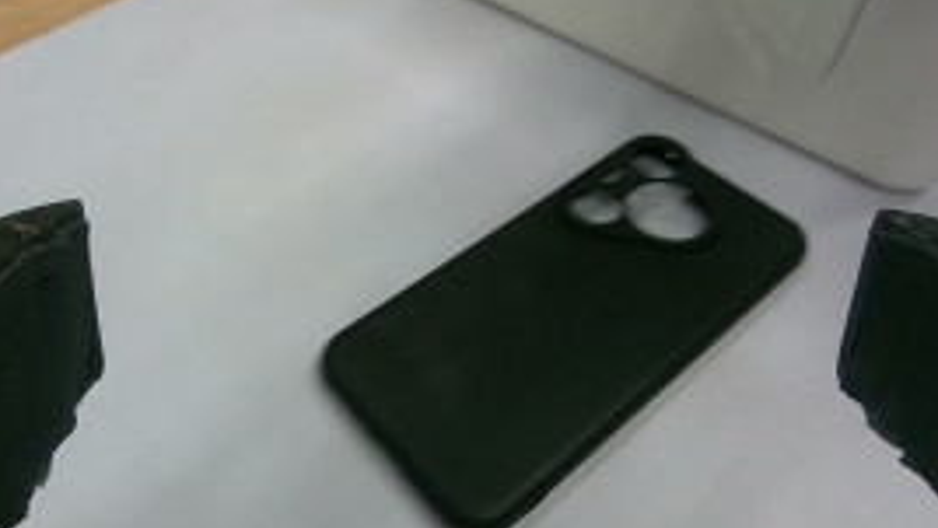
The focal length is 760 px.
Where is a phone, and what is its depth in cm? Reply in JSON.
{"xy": [495, 372], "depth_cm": 22.9}
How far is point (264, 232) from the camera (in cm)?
28.2
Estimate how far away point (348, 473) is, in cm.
21.8
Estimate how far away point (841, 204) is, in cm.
28.6
